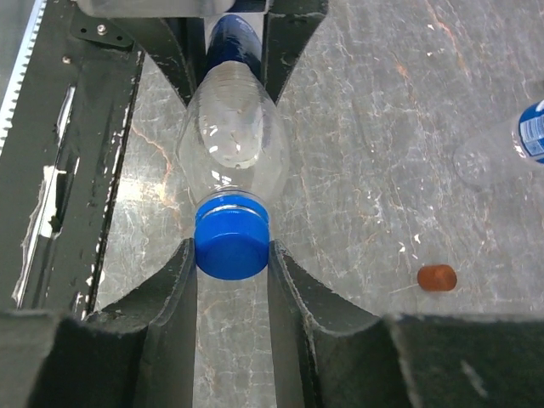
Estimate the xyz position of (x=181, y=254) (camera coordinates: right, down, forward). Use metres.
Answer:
(-0.030, 0.017, 0.121)

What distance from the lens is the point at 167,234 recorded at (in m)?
0.375

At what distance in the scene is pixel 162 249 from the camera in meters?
0.371

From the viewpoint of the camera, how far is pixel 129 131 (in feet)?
1.290

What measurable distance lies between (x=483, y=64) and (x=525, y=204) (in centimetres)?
20.8

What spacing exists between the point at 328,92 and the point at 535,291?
1.165 feet

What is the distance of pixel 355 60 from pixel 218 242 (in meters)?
0.435

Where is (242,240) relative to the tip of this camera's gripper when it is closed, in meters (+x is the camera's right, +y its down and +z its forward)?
(0.004, -0.004, -0.014)

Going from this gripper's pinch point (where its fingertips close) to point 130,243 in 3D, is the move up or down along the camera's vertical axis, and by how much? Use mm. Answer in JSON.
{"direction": "down", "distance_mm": 23}

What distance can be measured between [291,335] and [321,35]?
493 mm

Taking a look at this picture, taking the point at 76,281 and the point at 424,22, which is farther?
the point at 424,22

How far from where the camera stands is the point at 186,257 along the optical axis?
0.387ft

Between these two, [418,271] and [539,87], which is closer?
[418,271]

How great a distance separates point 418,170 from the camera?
1.569 feet

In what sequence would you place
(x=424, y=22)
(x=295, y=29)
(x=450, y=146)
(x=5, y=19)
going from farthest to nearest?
(x=424, y=22), (x=450, y=146), (x=5, y=19), (x=295, y=29)

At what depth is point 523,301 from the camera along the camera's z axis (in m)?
0.471

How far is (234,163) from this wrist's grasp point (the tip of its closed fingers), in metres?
0.039

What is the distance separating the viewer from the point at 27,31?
1.262 feet

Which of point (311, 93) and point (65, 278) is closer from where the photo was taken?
point (65, 278)

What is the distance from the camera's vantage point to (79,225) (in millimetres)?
354

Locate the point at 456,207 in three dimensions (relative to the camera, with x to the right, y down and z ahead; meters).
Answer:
(0.230, 0.005, 0.480)

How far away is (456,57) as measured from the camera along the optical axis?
544 mm

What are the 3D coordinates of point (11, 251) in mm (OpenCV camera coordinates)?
(-249, 45, 328)

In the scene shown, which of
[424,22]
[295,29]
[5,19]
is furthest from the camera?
[424,22]

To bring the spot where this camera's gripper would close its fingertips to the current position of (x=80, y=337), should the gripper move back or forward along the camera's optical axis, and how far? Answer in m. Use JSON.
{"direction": "back", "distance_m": 0.112}

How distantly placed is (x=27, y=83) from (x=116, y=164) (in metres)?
0.130
